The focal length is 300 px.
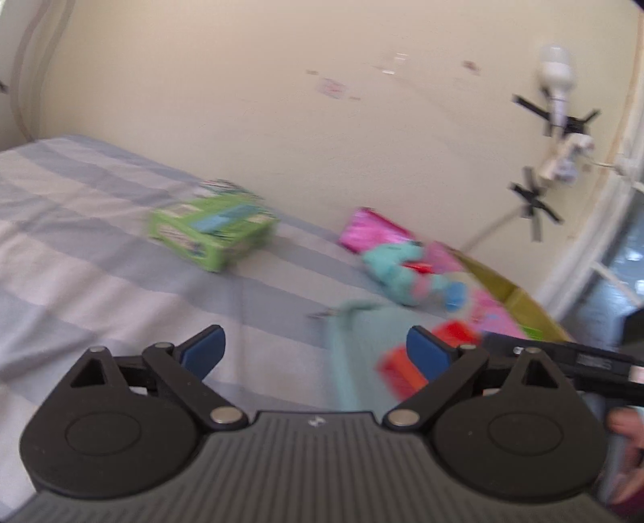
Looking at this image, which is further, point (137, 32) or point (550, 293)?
point (550, 293)

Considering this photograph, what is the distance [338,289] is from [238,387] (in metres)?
0.184

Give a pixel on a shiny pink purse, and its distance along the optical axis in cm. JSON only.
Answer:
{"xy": [370, 233], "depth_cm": 45.1}

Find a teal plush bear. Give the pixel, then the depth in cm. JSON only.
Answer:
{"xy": [401, 273], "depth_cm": 34.3}

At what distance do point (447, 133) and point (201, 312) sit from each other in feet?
1.541

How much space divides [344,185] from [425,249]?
8.07 inches

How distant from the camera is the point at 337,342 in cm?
23.9

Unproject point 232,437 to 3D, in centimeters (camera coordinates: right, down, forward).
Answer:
(-1.7, 3.7, 5.3)

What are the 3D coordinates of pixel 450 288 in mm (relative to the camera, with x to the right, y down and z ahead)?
(208, 44, 426)

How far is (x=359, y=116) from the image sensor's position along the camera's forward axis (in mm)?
427

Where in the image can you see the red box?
[407,362]

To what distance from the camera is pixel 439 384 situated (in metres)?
0.070

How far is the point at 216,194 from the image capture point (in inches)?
14.13

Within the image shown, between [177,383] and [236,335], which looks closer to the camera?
[177,383]

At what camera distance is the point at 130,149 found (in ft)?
1.318

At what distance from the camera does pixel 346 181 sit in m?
0.477

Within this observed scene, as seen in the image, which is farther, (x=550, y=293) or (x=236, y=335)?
(x=550, y=293)

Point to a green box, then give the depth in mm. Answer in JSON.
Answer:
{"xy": [213, 233], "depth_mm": 247}

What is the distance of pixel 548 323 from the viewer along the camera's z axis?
0.483 meters

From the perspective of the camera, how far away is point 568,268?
603 mm

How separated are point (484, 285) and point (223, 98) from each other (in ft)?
2.017
